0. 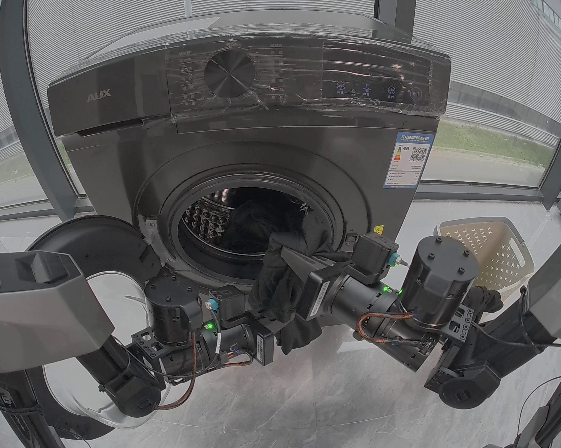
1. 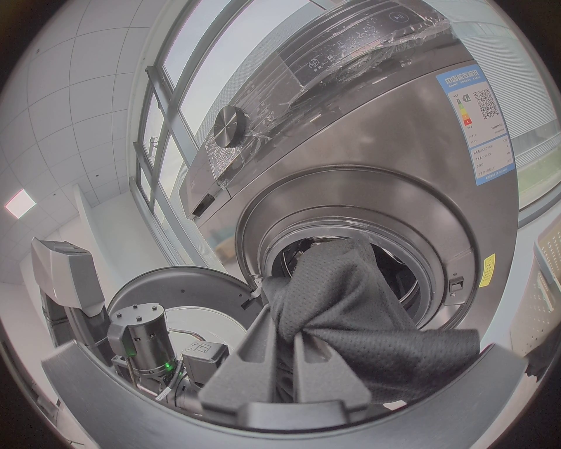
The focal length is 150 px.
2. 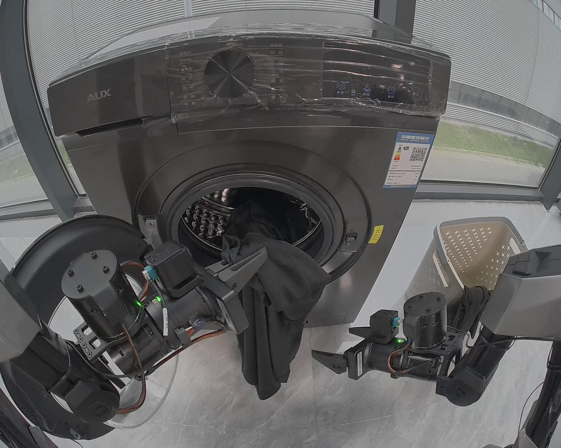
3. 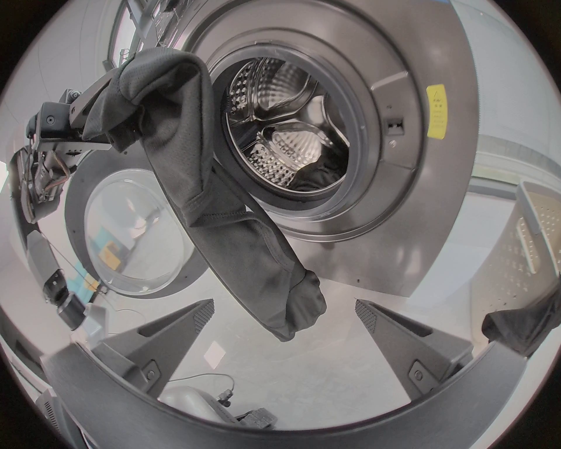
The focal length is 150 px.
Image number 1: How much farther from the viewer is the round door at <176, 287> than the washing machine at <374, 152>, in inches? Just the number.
5.4
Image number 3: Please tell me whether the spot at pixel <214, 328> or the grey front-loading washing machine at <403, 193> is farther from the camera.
spot at pixel <214, 328>
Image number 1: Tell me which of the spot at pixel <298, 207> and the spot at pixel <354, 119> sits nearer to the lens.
spot at pixel <354, 119>
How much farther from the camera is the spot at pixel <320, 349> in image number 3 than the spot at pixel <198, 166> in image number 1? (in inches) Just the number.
3.5
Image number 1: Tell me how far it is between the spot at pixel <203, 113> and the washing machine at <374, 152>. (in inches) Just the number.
57.0
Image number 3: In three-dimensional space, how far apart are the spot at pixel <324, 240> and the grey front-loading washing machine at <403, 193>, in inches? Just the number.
7.7
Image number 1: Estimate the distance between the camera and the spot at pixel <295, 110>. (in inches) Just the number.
5.3
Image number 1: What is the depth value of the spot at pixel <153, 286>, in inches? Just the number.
9.3
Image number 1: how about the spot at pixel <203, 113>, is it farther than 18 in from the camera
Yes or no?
Yes
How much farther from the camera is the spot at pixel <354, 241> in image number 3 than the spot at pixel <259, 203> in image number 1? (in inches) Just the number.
2.1
